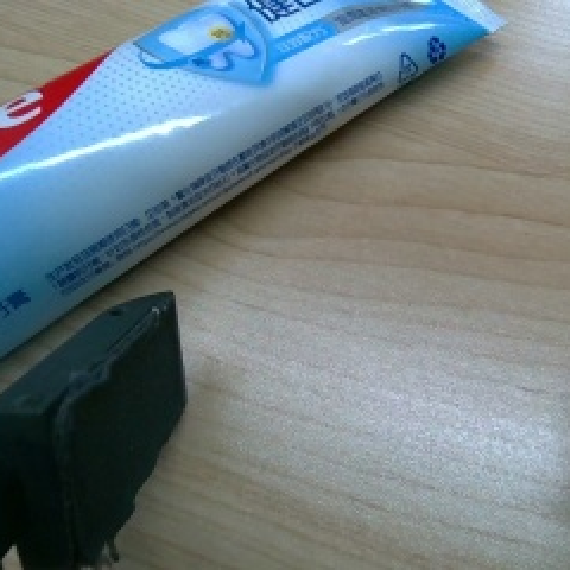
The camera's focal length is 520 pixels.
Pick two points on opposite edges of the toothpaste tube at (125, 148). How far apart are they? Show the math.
Physical span ≈ 3.8 cm
Opposite edges: (75, 69), (179, 231)
Apparent span = sqrt((179 - 75)^2 + (231 - 69)^2) = 193 px
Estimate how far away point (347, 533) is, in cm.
9.2
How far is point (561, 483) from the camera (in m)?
0.095
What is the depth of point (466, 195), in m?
0.124
